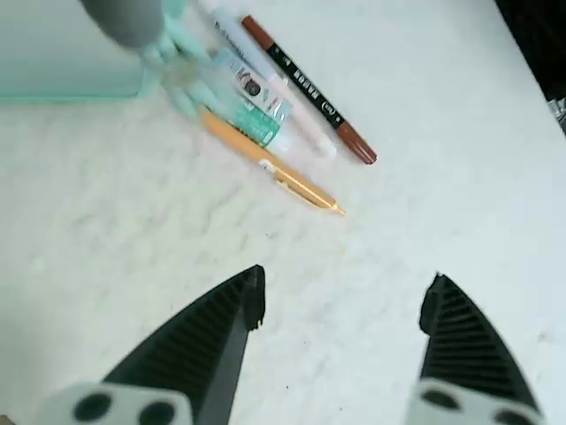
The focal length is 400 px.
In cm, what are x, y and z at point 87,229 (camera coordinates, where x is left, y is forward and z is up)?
(12.4, 24.2, -1.0)

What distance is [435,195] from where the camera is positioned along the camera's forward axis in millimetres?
375

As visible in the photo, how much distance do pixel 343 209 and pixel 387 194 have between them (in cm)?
4.8

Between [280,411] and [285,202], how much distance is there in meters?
0.157

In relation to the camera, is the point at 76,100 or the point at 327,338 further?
the point at 327,338

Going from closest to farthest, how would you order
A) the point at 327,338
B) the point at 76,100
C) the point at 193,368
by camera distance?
the point at 193,368
the point at 76,100
the point at 327,338

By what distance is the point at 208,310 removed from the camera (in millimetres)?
110

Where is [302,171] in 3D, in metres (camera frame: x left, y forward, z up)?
(-0.008, 0.310, 0.032)

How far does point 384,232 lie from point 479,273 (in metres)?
0.127

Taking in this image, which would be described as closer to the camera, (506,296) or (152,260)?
(152,260)

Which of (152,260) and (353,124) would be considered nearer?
(152,260)

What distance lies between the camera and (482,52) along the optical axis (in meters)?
0.409

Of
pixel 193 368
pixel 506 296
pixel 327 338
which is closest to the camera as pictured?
pixel 193 368

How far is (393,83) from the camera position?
355 millimetres

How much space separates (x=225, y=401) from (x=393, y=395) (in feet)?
0.957

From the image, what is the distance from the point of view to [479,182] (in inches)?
15.84

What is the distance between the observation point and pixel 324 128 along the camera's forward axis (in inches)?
12.70

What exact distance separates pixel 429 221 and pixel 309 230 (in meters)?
0.127

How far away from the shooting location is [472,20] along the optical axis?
40.4 cm

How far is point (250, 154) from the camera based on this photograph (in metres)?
0.288

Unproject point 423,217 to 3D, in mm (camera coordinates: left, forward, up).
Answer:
(-120, 367, -4)

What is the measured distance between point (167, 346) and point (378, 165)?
28.0 cm

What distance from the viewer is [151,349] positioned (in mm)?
93
